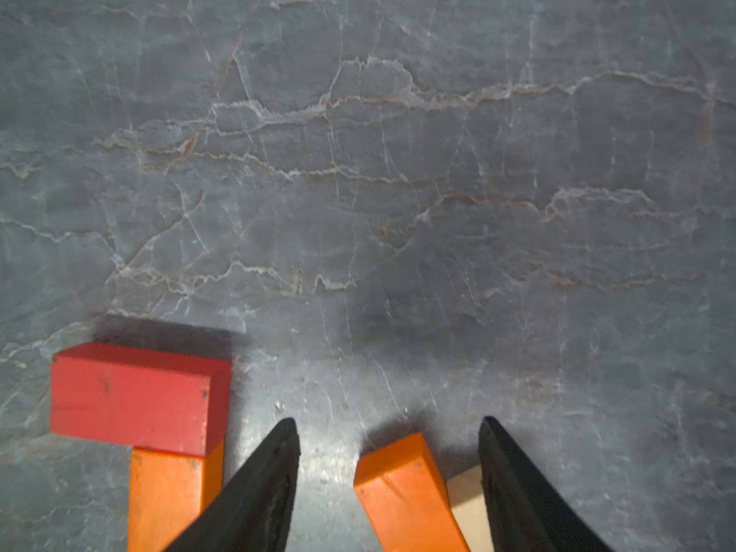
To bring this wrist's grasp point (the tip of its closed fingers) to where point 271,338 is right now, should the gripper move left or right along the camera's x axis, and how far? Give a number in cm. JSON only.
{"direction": "left", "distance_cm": 4.7}

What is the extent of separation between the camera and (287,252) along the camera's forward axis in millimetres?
128

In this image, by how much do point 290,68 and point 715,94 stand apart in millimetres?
163

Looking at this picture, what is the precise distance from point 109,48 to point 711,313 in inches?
10.18

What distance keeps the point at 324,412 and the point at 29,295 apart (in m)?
0.133

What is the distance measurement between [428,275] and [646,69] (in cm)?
11.0

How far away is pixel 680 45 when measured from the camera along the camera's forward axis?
0.347 feet

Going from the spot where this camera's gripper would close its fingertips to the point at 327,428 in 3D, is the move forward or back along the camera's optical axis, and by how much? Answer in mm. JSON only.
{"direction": "forward", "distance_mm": 38}

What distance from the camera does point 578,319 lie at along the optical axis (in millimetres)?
119

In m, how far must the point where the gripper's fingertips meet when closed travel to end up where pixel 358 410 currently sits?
0.037

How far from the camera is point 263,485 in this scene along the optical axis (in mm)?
77

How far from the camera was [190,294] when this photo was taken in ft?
0.438

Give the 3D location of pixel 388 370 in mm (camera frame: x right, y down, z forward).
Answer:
(9, 36, 129)

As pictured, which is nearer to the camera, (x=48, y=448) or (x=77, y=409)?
(x=77, y=409)

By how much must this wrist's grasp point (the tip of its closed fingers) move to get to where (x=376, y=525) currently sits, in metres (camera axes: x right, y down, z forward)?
(-0.004, 0.040, 0.023)

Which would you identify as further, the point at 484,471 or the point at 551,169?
the point at 551,169

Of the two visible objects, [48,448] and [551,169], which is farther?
[48,448]

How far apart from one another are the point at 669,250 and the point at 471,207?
79mm

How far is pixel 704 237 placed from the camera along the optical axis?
11.1 centimetres

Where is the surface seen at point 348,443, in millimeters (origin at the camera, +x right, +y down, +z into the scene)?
(-8, 66, 134)

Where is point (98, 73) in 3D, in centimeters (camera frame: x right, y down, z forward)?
(-10.8, -7.6, 12.9)

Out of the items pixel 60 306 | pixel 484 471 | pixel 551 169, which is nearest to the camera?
pixel 484 471

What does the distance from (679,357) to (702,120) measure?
0.086 metres

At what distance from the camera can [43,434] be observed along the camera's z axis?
0.482 ft

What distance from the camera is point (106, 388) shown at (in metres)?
0.124

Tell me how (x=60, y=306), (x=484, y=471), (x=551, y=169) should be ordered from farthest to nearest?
(x=60, y=306) → (x=551, y=169) → (x=484, y=471)

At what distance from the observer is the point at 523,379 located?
0.123m
